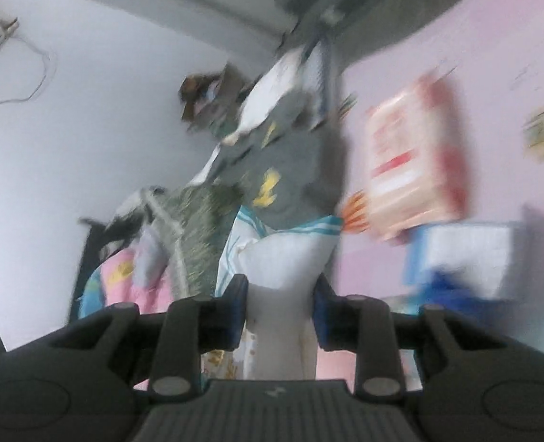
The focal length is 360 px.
Tell me whether the spot at pixel column 175, row 44 is closer to the camera than the spot at pixel column 361, row 272.
A. No B. Yes
A

What is the distance between the camera and the spot at pixel column 54, row 272?
A. 1.54 meters B. 2.29 meters C. 3.41 meters
B

How long would a straight line from the spot at pixel column 361, row 272 to the spot at pixel column 175, row 44 be?
A. 2.72 meters B. 4.67 meters
A

How far is the spot at pixel column 54, row 272 to the spot at pixel column 159, row 107?
A. 0.82 meters B. 1.70 meters C. 3.54 meters
B

